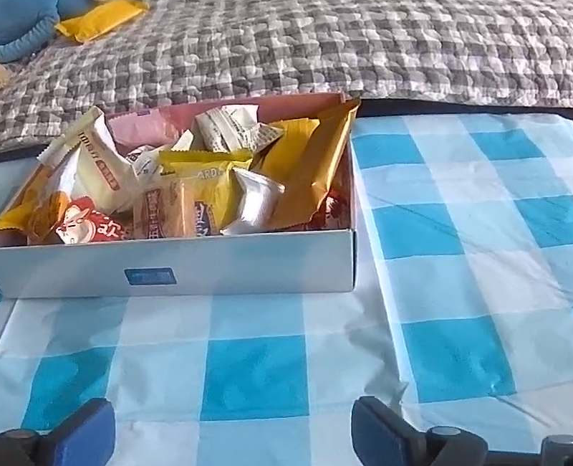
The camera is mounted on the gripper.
Q: Give me the range from the camera to the surface at [22, 201].
A: 369 mm
Q: Find the distance between the surface at [113, 55] and the camera.
A: 565 mm
Q: Give the depth of the surface at [239, 164] relative to the camera.
A: 345 mm
Q: Tell me how far into the scene the surface at [387, 127] sits, measured from the camera.
A: 485 mm
Q: Which is closer to the camera if you compare the surface at [443, 109] and the surface at [219, 135]?
A: the surface at [219, 135]
Q: please estimate depth for the surface at [420, 41]
A: 510 mm
Q: Checking: how far is the surface at [443, 109] from the surface at [239, 164]?
A: 259 mm
